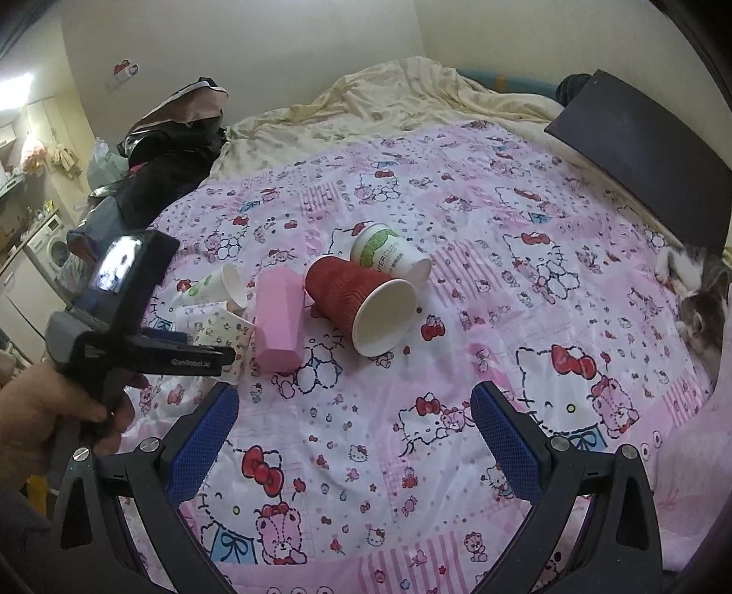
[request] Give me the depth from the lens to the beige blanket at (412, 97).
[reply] 43.1 inches
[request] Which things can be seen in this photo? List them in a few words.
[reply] Paper cups, pink object, printed bedsheet, hand-held gripper, cat, washing machine
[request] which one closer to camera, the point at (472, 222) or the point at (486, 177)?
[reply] The point at (472, 222)
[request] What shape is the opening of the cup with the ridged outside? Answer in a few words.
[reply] Round
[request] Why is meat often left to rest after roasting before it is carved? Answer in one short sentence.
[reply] Resting helps the meat keep more of its juices when it is cut.
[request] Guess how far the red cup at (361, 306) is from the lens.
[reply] 10.2 inches
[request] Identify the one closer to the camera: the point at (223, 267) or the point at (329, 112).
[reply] The point at (223, 267)
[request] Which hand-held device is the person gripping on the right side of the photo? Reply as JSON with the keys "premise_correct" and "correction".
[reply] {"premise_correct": false, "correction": "The hand gripping a black device is on the left side of the photo, not the right."}
